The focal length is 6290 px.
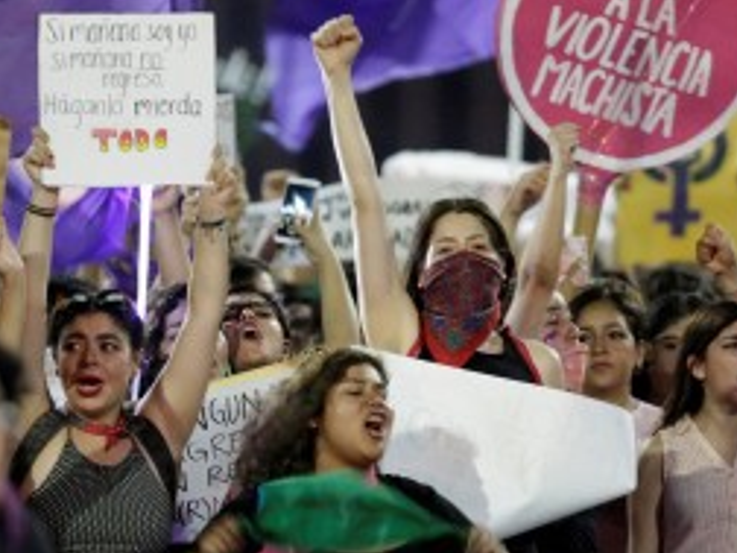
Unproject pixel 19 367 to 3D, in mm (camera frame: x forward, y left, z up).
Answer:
(10756, 598, -155)

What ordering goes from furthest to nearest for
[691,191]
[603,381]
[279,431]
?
1. [691,191]
2. [603,381]
3. [279,431]

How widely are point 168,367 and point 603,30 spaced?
13.3ft

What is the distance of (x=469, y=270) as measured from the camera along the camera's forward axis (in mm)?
16871

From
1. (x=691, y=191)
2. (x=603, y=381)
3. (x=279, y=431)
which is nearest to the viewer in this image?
(x=279, y=431)

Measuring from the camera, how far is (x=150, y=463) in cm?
1615

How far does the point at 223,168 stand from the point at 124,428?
5.22 feet

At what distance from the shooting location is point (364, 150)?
56.1 feet

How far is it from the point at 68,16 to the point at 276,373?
74.9 inches

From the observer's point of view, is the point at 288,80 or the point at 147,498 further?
the point at 288,80

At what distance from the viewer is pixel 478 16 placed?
2669cm

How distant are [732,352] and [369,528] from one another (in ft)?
9.32

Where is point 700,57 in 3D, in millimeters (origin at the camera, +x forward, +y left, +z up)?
(20323, -1071, 708)

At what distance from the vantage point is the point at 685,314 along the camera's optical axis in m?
19.6

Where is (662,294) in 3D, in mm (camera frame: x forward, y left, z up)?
(22082, -1031, -62)

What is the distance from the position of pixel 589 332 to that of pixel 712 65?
186cm

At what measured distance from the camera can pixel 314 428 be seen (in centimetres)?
1578

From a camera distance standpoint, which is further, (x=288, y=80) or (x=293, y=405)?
(x=288, y=80)

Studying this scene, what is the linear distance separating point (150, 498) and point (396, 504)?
1024mm

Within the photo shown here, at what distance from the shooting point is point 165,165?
18.7m

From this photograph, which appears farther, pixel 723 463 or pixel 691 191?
pixel 691 191

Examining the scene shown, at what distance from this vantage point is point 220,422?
1752cm

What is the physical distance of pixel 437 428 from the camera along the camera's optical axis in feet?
54.4
